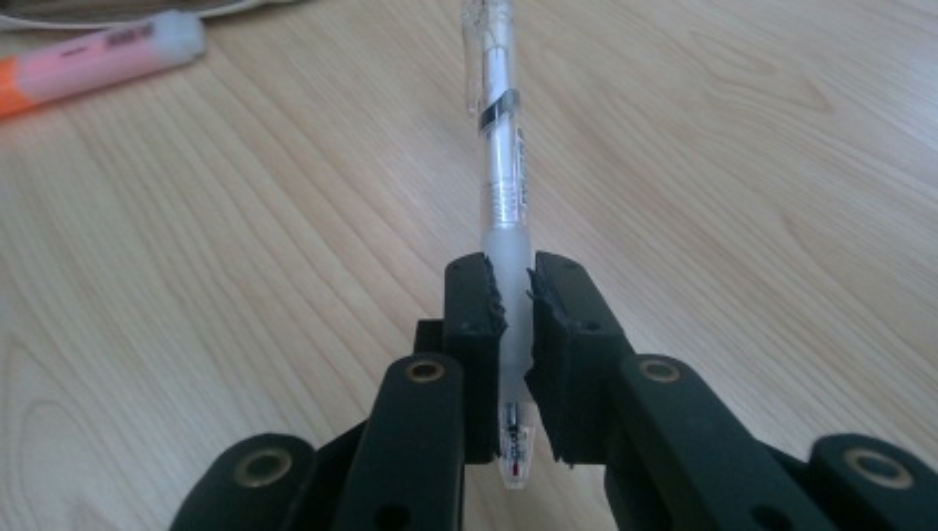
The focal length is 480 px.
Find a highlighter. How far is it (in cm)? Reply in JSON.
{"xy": [138, 49], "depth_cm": 21.6}
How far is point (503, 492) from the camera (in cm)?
13.7
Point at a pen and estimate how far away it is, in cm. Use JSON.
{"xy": [494, 102], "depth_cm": 11.1}
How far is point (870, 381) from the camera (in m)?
0.138
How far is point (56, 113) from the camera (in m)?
0.223
